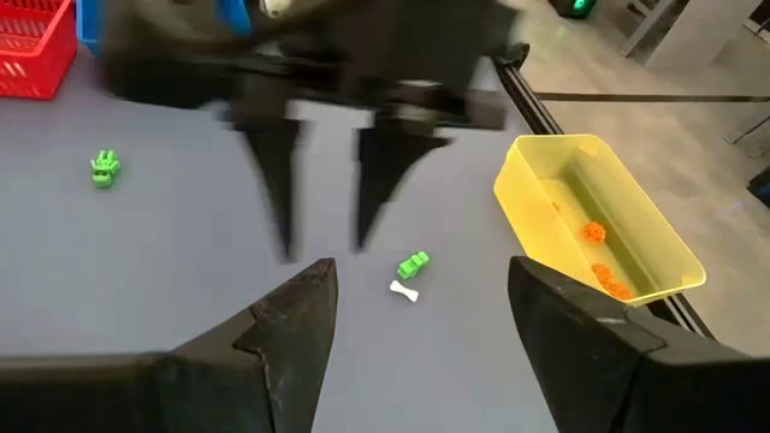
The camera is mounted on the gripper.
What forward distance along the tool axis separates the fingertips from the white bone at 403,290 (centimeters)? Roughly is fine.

20 centimeters ahead.

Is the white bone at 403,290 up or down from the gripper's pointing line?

You'd move down.

